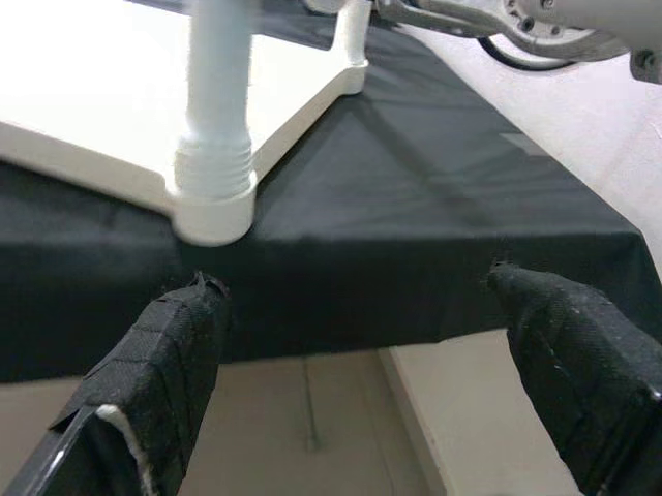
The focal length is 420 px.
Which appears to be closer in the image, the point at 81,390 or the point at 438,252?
the point at 81,390

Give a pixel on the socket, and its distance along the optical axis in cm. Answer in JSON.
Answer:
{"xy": [215, 155], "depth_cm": 22.7}

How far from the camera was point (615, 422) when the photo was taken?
6.3 cm

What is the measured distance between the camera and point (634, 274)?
1.285 feet

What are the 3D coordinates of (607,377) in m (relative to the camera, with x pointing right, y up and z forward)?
(0.043, -0.020, 0.066)

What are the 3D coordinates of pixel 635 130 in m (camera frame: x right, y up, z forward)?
(0.301, 0.116, 0.420)

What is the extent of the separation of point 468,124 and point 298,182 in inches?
10.92

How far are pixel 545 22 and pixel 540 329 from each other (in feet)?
0.695

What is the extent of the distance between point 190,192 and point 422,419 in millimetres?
735

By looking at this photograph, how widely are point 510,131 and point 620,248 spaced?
0.199 m

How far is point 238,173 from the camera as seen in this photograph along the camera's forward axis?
0.241 meters

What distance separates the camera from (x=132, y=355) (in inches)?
2.68

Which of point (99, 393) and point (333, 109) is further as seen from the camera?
point (333, 109)

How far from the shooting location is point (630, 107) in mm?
424

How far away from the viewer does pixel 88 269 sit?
0.244 metres

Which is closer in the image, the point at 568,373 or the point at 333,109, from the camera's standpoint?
the point at 568,373

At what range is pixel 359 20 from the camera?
464 millimetres

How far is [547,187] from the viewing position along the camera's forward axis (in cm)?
41.5
